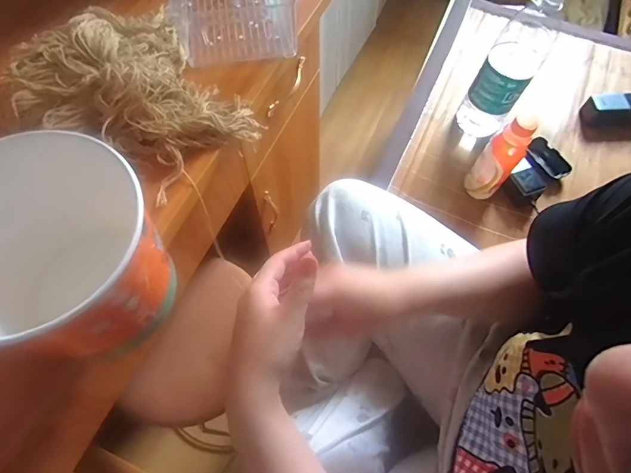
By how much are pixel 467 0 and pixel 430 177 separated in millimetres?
569

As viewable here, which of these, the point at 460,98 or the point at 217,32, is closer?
the point at 217,32

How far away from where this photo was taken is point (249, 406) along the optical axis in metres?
0.325

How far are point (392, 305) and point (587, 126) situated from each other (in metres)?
0.805

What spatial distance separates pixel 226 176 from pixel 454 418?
43.5 centimetres

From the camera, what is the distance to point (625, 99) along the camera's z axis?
867mm

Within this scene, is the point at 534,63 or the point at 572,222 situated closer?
the point at 572,222

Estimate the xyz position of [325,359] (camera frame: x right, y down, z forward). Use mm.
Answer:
(14, 176, 577)

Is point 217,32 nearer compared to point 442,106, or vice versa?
point 217,32

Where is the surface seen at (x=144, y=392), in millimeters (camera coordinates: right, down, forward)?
(-258, 236, 607)

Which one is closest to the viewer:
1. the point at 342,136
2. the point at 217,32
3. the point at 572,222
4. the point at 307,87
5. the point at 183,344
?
the point at 572,222

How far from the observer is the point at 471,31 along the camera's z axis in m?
1.019

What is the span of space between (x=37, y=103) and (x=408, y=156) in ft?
2.168

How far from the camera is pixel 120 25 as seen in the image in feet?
1.617

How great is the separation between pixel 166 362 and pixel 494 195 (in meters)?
0.709

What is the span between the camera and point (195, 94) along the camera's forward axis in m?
0.498

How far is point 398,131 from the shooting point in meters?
0.904

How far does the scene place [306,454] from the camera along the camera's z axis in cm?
36.2

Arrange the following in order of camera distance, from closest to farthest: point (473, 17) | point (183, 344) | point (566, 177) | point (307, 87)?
point (183, 344) < point (307, 87) < point (566, 177) < point (473, 17)

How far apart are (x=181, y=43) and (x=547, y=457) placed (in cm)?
58.6

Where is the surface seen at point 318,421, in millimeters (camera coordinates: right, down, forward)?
(4, 246, 536)

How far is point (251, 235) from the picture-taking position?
820 mm

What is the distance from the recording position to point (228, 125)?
46.6 centimetres
